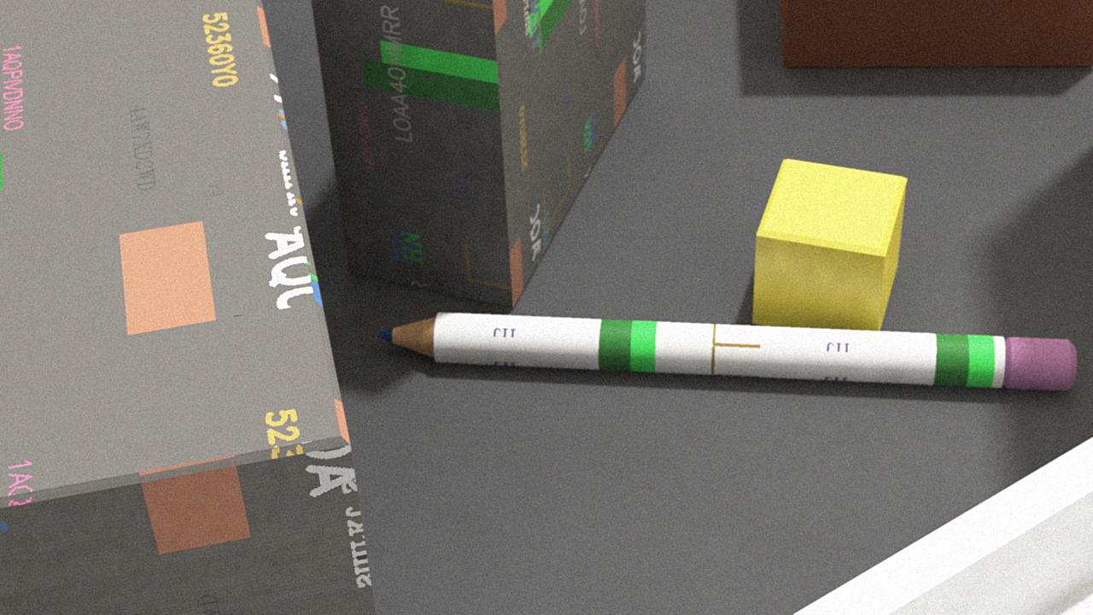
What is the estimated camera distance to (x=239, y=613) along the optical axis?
0.725ft

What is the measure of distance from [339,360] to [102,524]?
116 mm

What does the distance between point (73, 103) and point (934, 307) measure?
148 mm

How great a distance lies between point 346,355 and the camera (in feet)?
1.056

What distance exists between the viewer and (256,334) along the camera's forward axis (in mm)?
220

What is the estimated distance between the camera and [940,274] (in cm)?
33.1

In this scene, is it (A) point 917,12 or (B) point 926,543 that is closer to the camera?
(B) point 926,543

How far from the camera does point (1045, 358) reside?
304 mm

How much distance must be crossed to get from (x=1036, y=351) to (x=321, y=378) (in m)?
0.136

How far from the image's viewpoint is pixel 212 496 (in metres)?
0.208

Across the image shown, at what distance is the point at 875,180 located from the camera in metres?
0.318

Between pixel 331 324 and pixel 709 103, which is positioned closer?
pixel 331 324

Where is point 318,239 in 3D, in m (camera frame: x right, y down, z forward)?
(-0.041, -0.012, 0.345)

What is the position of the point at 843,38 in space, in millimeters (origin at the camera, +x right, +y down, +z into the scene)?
(57, -52, 373)

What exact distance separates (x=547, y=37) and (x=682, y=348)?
0.055 m

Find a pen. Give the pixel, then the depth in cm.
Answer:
[743, 350], 30.9 cm

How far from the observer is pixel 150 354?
21.8 centimetres

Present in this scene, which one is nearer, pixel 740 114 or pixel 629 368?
pixel 629 368
